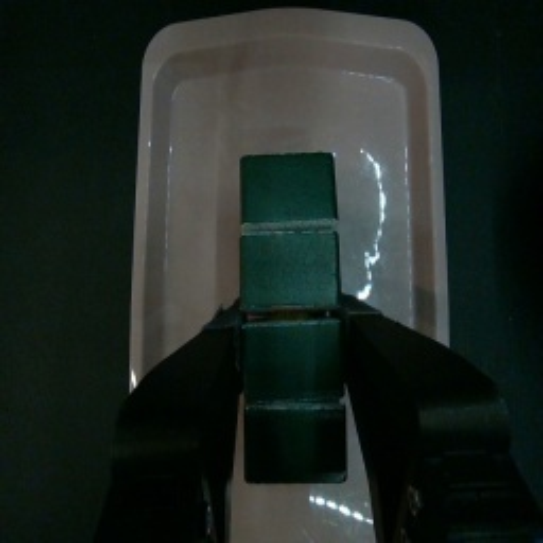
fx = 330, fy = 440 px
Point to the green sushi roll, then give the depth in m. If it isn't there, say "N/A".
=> N/A
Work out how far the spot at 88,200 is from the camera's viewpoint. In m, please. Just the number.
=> 0.180
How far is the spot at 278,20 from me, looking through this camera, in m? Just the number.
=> 0.170
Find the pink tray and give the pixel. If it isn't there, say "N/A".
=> 183,170
